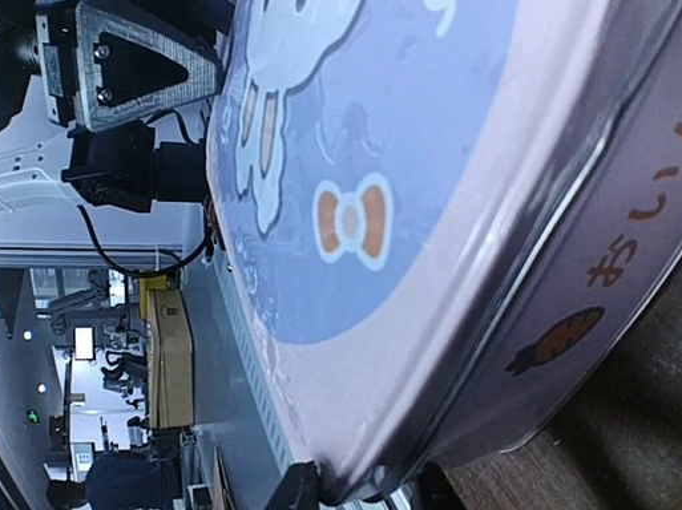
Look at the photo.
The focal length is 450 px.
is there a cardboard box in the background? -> yes, there is
How far off is point <432, 338> from whoever took this picture? A rough figure will do. Don't use digits. -> Six centimetres.
Estimate the distance between the camera and the spot at <555, 339>. A rough figure will do. Don't use digits. -> Seven centimetres.
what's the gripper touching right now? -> the corner of a pink and blue box
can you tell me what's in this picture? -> a sideways close-up of a pink and blue tin-like box with a cartoon character, a bow and a carrot on it, with black robot parts and a lab or office-like room behind it.
how far between point <432, 338> and the tin at <485, 191>
A rough figure will do. Don't use digits. -> Two centimetres.
